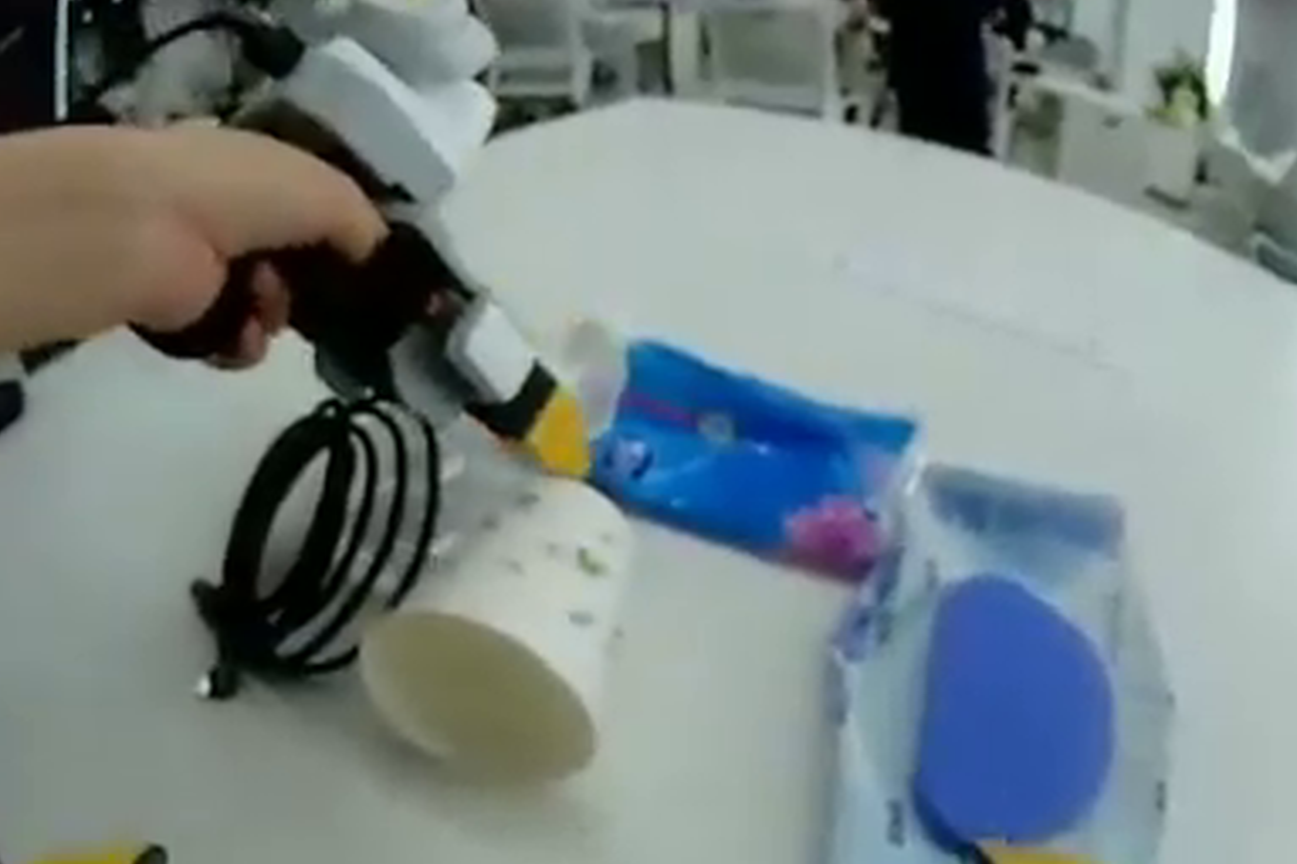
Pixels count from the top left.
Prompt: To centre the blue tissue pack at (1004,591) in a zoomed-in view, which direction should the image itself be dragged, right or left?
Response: left

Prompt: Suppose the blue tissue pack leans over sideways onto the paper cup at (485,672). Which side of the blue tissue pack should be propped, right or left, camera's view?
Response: left

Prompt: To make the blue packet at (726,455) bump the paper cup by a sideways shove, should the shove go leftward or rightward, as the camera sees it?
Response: leftward

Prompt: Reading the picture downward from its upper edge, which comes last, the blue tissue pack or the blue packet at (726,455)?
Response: the blue tissue pack

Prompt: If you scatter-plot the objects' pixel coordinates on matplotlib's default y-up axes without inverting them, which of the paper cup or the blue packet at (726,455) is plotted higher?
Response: the paper cup

